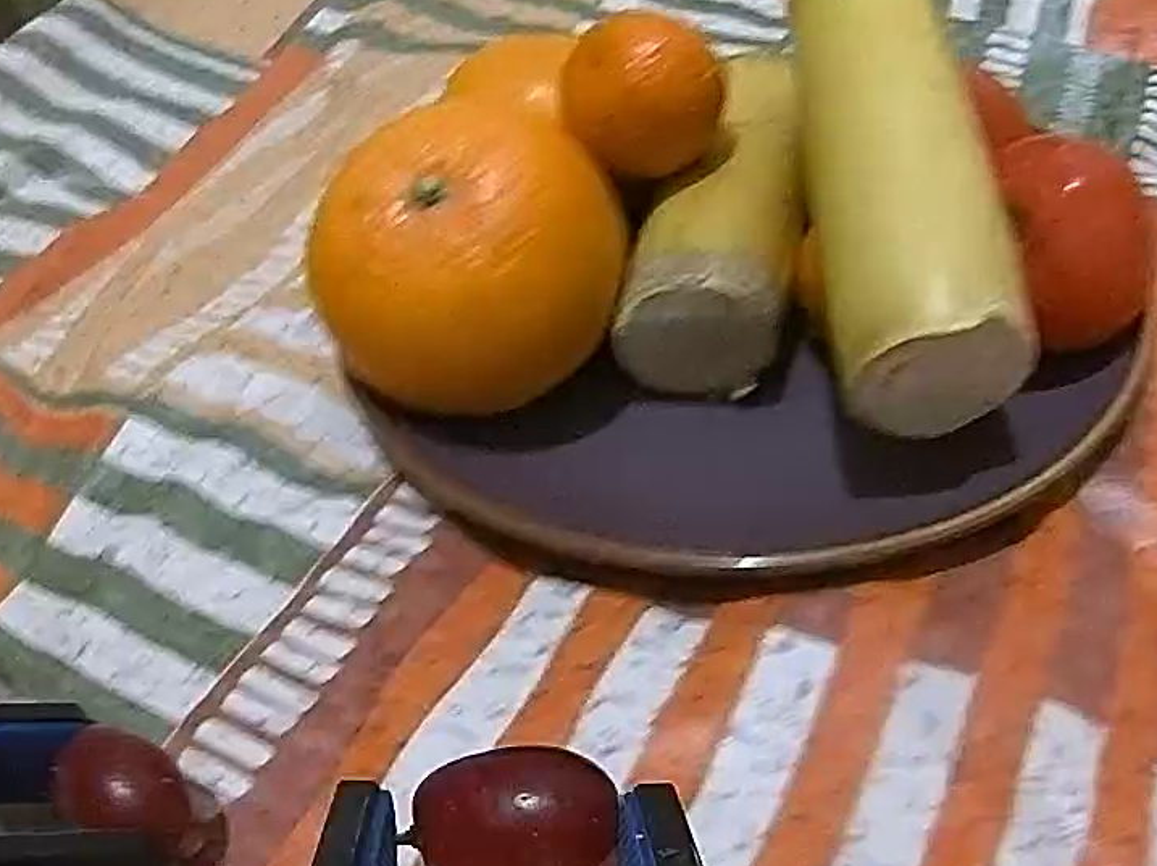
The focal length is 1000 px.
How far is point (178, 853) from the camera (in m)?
0.147
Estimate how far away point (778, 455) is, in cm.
19.1
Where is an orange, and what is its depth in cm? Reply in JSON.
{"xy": [465, 237], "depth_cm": 17.5}
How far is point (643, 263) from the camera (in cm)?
18.8
